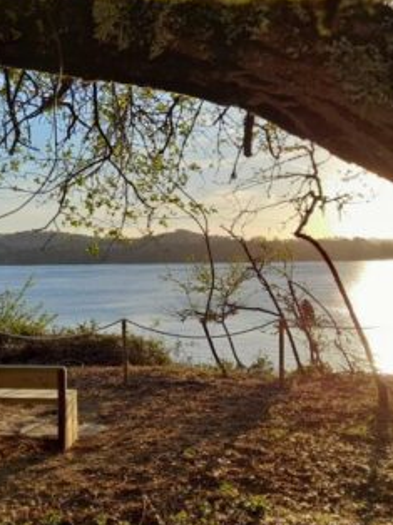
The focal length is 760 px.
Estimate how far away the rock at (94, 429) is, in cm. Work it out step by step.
Endpoints: (76, 430), (108, 427)
Real size ≈ 30.3 cm
Size in pixels = sqrt((108 - 76)^2 + (430 - 427)^2) = 32 px
Depth = focal length * real size / size in pixels = 760 * 30.3 / 32 = 719.6 cm
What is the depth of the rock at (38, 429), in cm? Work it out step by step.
Endpoints: (20, 429), (57, 429)
Real size ≈ 34.0 cm
Size in pixels = 57 - 20 = 37 px
Depth = focal length * real size / size in pixels = 760 * 34.0 / 37 = 698.4 cm
